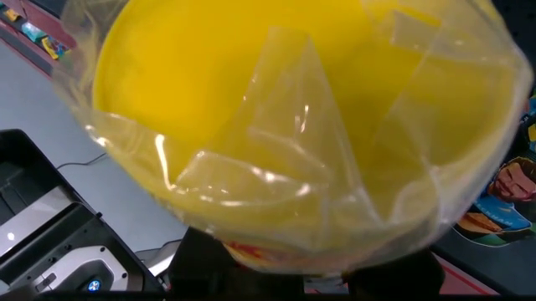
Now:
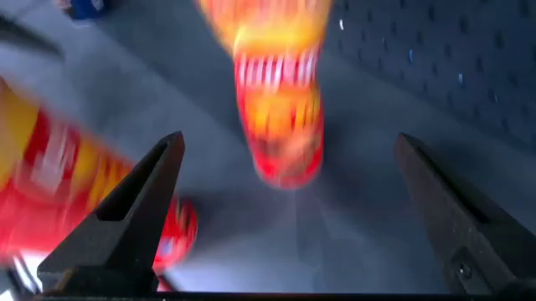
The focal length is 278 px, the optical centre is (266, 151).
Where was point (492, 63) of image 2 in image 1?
out of view
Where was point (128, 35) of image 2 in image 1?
out of view
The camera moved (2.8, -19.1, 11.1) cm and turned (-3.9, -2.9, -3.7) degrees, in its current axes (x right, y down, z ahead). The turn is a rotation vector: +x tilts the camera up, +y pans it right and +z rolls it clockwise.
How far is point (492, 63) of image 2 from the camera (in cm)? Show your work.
Match in image 1: out of view, so can't triangulate
Depth ≈ 21.8 cm
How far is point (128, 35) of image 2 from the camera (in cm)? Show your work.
Match in image 1: out of view, so can't triangulate
Depth ≈ 37.7 cm
